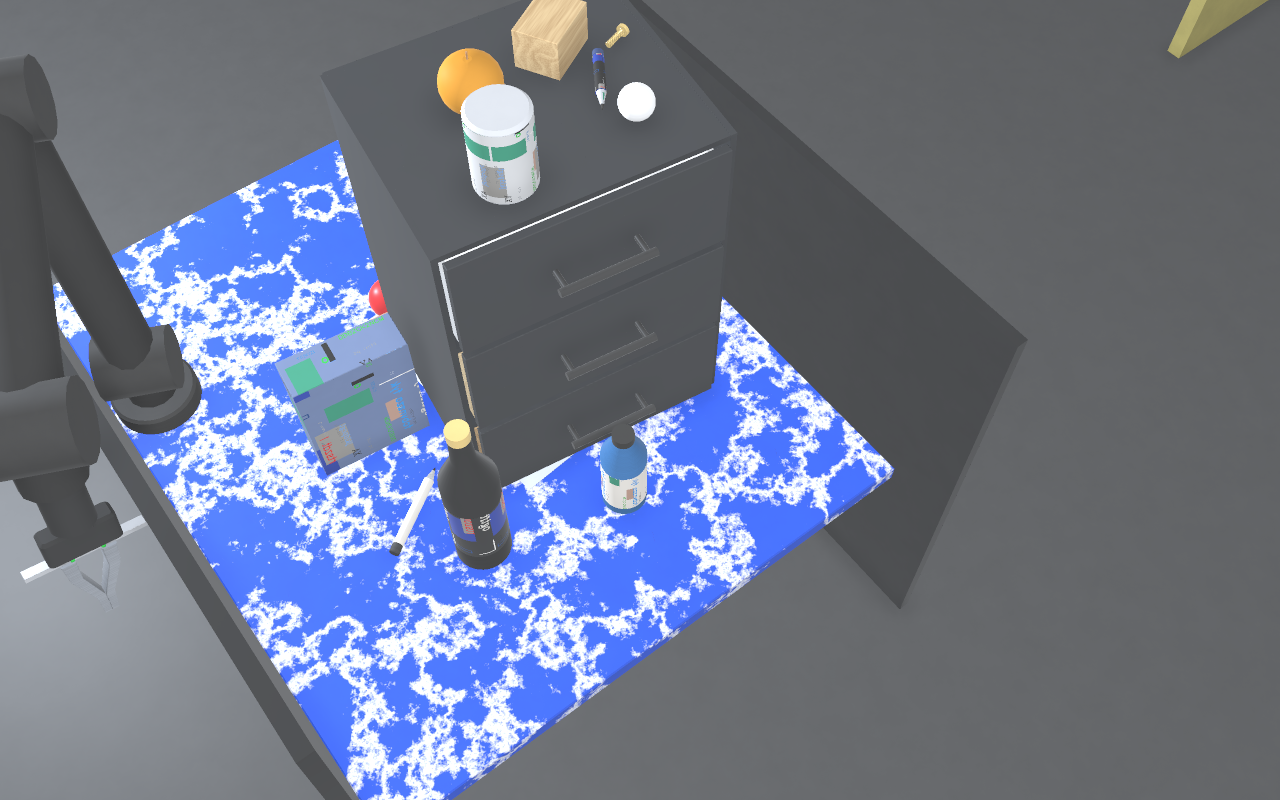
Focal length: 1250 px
> Work out how far the can seen at (501,143) is from the camera's viewpoint. Report lengths in feet. No need to be exact. Format: JSON
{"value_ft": 4}
> whats closer to the camera the box seen at (355,392) or the spot at (768,585)
Format: JSON
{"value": "box seen at (355,392)"}
> Which is farther out, the marker seen at (412,514) or the spot at (404,28)? Format: JSON
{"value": "spot at (404,28)"}
